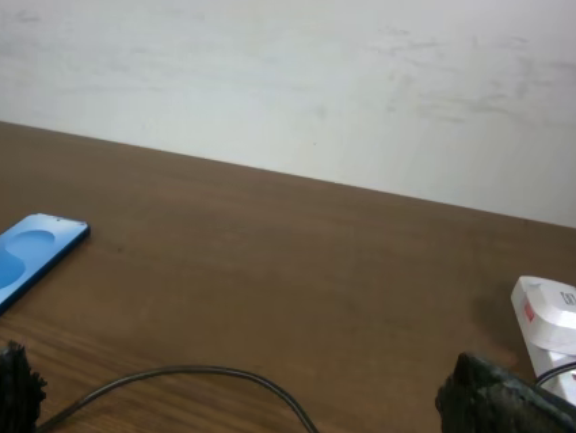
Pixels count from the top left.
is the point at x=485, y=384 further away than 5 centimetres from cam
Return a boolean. true
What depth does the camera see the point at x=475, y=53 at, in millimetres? Somewhere near 528 millimetres.
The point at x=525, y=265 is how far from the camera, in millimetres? 499 millimetres.
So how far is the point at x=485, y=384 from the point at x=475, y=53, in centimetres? It's about 52.6 centimetres.
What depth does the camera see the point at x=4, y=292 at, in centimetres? I'd say 33.8 centimetres.
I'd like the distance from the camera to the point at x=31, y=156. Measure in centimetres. It's 60.0 centimetres away.
